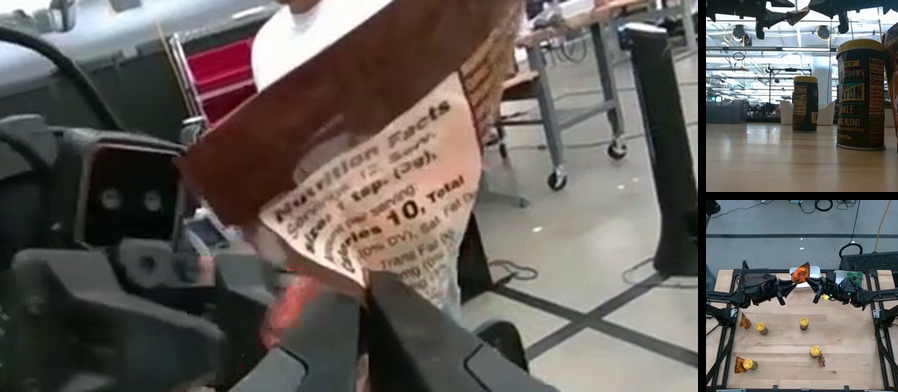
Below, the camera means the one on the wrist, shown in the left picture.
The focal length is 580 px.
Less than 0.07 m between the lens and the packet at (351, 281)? no
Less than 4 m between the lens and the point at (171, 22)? no
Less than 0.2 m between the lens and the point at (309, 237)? yes
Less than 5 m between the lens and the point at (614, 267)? yes
